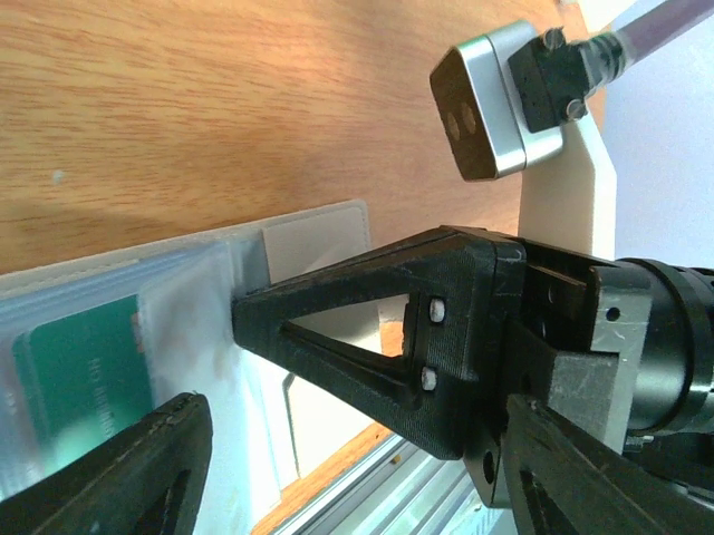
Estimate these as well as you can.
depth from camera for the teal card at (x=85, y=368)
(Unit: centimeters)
Around 11.0 centimeters
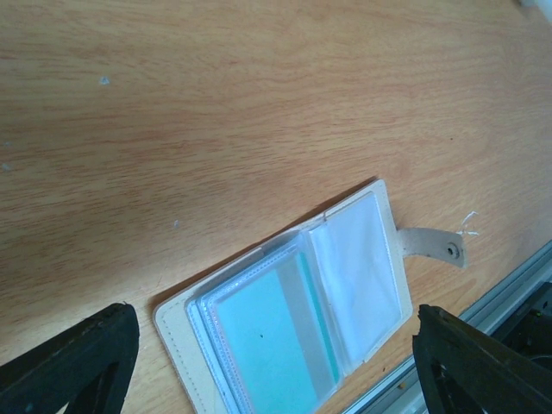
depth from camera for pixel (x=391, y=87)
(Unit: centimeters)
Around 22.4 centimeters
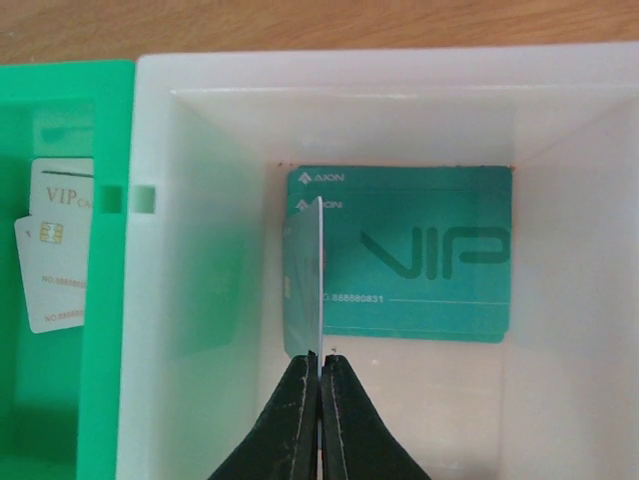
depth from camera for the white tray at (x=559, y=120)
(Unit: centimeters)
Around 9.4 centimeters
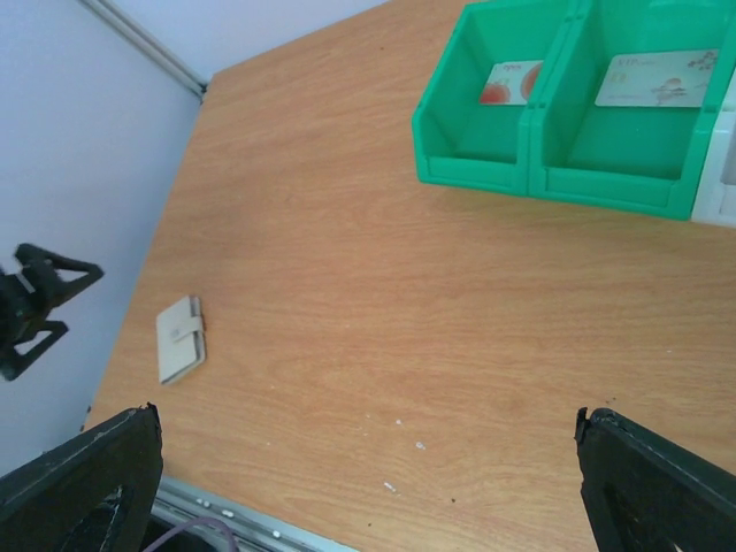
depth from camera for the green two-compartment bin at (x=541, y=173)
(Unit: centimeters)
Around 37.7 centimeters
